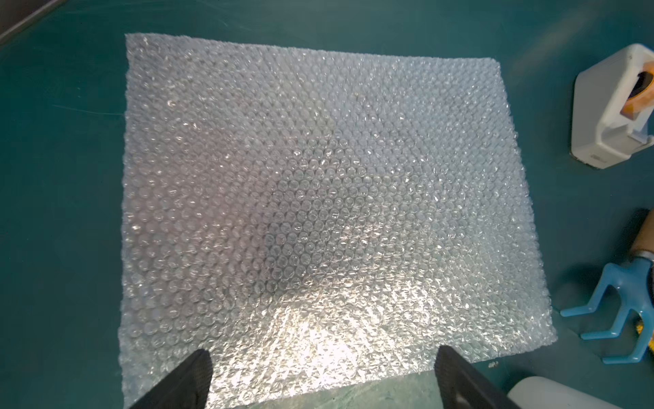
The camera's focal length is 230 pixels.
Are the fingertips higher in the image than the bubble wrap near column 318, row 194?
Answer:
No.
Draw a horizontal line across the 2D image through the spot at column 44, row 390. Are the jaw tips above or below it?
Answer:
Above.
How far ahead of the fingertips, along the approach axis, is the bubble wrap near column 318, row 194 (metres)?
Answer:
About 0.131 metres.
